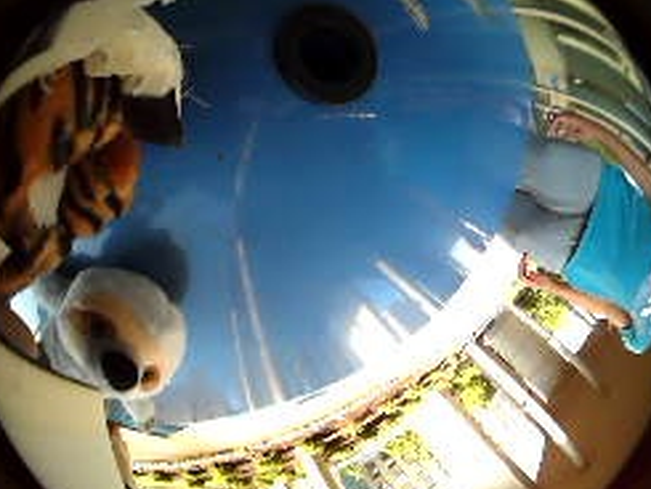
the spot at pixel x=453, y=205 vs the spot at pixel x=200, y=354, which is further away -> The spot at pixel x=453, y=205
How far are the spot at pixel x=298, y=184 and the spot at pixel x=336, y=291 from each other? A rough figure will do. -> 5in
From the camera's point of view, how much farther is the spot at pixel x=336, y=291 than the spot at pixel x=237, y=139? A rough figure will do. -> 4in
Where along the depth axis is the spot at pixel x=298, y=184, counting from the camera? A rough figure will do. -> 5in
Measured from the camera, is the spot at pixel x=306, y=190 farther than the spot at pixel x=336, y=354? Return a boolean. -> False
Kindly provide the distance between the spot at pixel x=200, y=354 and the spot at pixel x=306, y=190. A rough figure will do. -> 7in
